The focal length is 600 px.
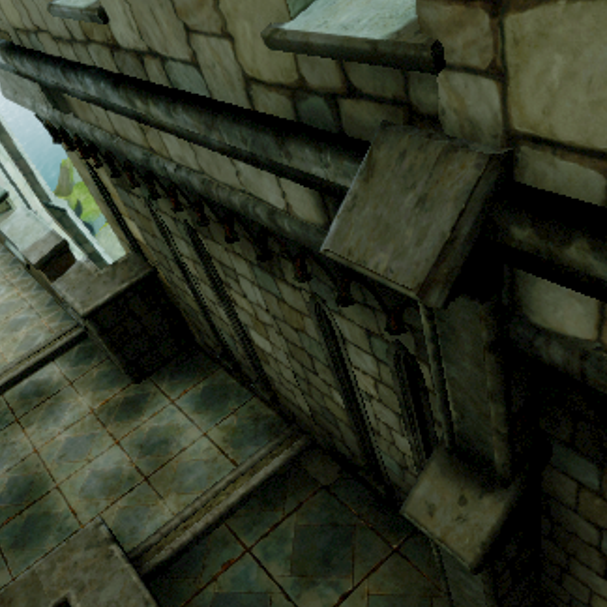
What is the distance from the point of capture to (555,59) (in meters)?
1.86

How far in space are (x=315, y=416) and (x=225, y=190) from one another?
10.8 feet

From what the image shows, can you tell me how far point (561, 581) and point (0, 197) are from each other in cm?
1275

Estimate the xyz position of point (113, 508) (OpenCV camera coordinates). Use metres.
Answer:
(-2.52, 2.76, 7.76)

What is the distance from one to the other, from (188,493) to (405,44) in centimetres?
657

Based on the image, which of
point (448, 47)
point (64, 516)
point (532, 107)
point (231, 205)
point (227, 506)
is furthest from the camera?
point (64, 516)

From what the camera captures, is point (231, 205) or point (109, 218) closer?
point (231, 205)

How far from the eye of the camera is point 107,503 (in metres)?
7.87

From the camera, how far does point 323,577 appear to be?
6.17 metres

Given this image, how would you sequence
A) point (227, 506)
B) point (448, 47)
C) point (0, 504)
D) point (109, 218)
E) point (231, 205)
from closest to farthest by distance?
point (448, 47) → point (231, 205) → point (227, 506) → point (0, 504) → point (109, 218)

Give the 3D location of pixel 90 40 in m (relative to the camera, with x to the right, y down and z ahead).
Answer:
(-1.56, -1.89, 5.01)

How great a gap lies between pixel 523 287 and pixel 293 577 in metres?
5.04

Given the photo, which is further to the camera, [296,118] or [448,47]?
[296,118]

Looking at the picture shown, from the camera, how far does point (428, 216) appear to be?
228cm

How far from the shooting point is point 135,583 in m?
6.04

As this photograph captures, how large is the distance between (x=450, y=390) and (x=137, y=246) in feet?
22.4

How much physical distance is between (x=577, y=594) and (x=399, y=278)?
3.33 metres

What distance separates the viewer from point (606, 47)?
1.71 metres

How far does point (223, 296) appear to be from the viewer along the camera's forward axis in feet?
23.7

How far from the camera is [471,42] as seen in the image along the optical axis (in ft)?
6.79

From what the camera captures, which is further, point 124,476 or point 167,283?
point 167,283

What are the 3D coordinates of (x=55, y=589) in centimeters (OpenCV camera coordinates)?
(-272, 315, 629)

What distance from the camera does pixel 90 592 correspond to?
612 centimetres
